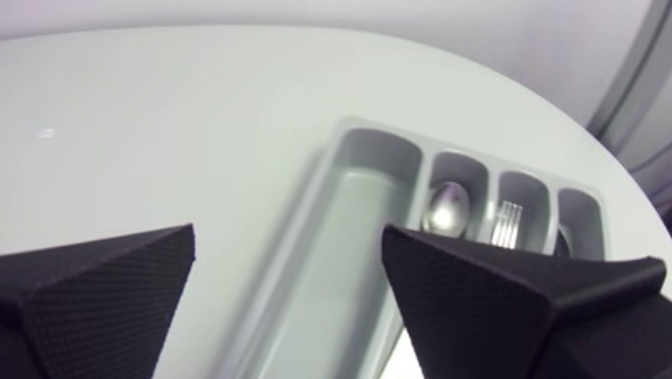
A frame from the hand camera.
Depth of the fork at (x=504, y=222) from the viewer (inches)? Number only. 13.3
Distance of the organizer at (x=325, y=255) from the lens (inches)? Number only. 12.7
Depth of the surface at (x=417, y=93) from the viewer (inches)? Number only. 18.5
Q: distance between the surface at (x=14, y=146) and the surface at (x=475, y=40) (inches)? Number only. 29.3
